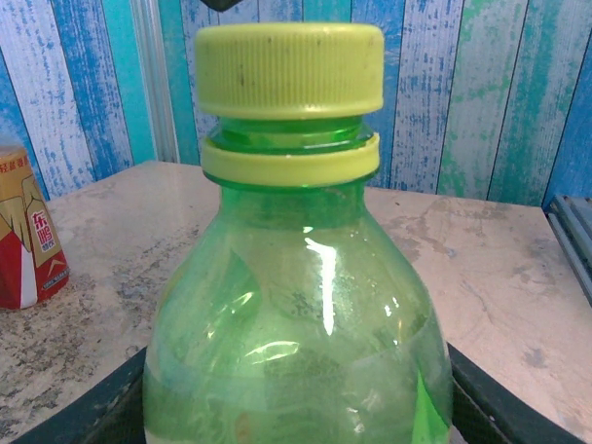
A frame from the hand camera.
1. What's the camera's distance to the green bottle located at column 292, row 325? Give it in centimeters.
around 6.5 cm
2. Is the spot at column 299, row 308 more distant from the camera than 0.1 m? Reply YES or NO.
NO
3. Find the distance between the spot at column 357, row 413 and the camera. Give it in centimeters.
around 6.2 cm
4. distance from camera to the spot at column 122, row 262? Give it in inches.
around 16.6 in
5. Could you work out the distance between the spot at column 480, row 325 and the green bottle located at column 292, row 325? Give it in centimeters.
around 31.1 cm
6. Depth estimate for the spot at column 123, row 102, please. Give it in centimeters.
around 71.5 cm
